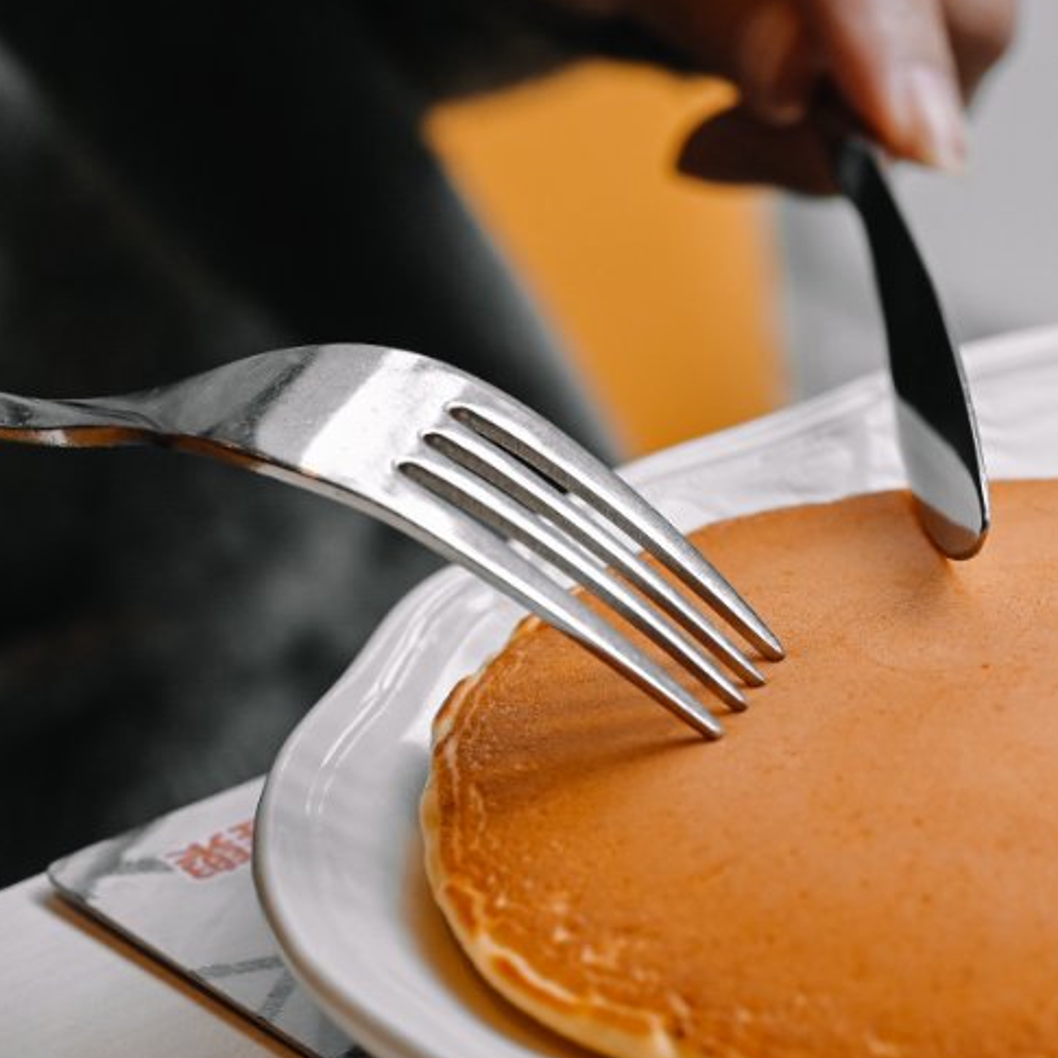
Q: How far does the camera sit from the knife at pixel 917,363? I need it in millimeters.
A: 422
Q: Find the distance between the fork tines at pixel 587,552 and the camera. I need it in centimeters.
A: 36.7
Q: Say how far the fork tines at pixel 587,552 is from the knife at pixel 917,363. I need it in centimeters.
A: 6.8
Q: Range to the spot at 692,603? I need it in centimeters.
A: 37.2
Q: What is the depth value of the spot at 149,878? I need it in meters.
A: 0.398
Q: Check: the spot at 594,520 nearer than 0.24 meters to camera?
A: No
